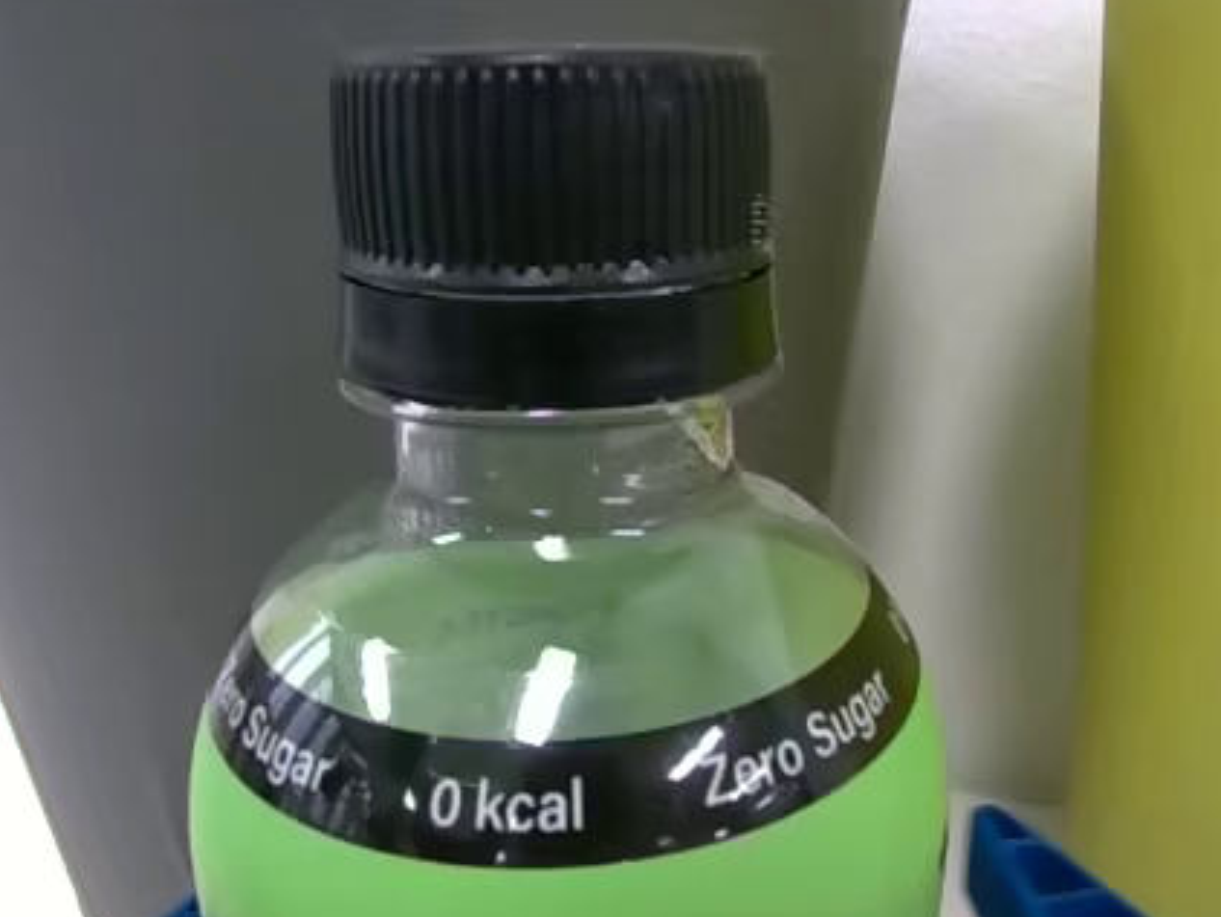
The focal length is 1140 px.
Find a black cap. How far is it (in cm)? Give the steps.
Location: (559, 224)
Edge pixels: (548, 52), (558, 405)
Size in pixels = √((558 - 548)² + (405 - 52)²) = 353 px
Physical size ≈ 2.2 cm
Distance = focal length · physical size / size in pixels = 1140 · 2.2 / 353 = 7.1 cm
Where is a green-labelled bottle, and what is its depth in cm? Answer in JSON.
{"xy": [571, 895], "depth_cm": 6.9}
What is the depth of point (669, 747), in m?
0.074
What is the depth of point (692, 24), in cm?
13.2
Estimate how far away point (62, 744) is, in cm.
18.7
